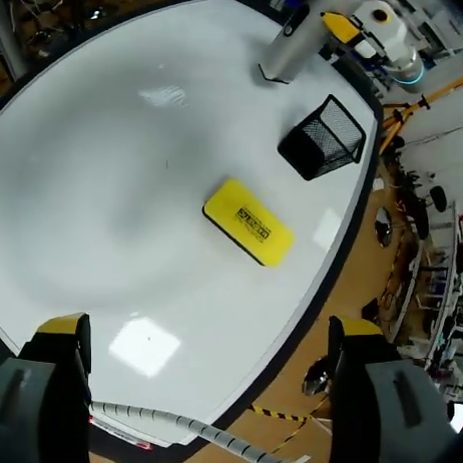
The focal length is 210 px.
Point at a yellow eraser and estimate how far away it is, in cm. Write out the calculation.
Position in the image: (235, 209)
Edges: (215, 192), (283, 256)
Size in the image = sqrt((283 - 215)^2 + (256 - 192)^2) = 93 px
Real size ≈ 10.8 cm
Distance from the camera = focal length * real size / size in the image = 210 * 10.8 / 93 = 24.4 cm
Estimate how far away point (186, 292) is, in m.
0.232
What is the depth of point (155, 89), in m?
0.249
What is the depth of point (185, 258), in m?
0.236
